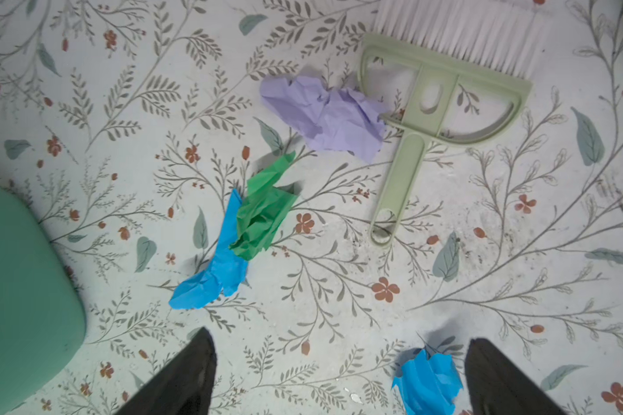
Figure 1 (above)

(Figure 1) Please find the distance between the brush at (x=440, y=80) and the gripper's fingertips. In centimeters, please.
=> 16.8 cm.
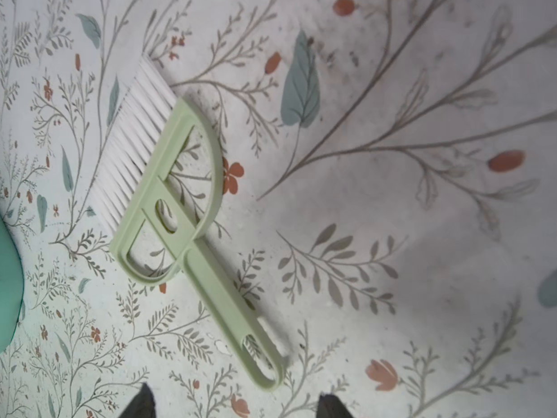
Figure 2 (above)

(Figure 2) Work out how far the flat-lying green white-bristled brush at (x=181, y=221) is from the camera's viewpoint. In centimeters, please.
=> 16.6 cm.
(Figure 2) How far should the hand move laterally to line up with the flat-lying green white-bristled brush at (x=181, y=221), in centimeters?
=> Left: 2.8 cm.
